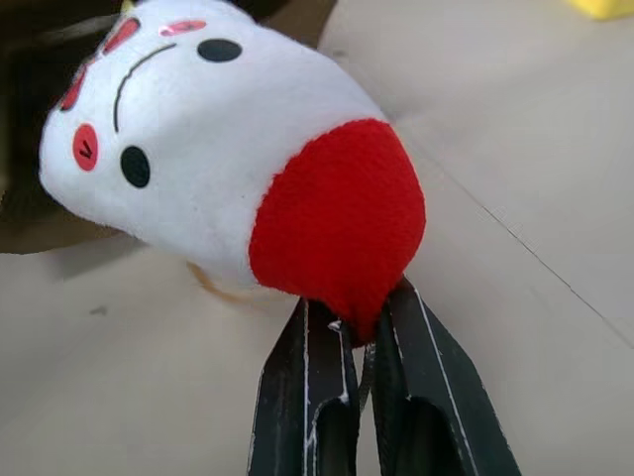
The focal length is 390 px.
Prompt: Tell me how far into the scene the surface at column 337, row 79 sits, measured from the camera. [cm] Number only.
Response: 8.4

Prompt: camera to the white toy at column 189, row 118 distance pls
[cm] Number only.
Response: 7.9

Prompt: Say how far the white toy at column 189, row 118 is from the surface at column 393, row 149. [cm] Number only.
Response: 4.1

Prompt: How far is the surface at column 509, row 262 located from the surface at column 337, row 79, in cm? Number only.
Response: 15.6

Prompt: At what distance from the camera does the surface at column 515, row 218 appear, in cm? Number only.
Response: 21.2

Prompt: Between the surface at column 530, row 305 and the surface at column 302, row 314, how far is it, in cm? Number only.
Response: 15.6

